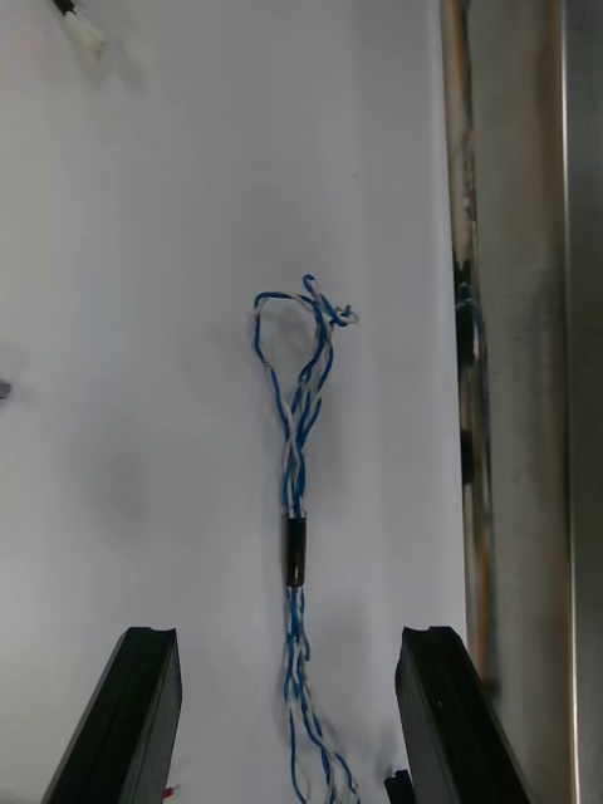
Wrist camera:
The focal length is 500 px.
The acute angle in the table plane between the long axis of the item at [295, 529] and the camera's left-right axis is 89 deg.
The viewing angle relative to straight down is 13 deg.
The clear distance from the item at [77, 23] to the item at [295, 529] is 12.1cm.
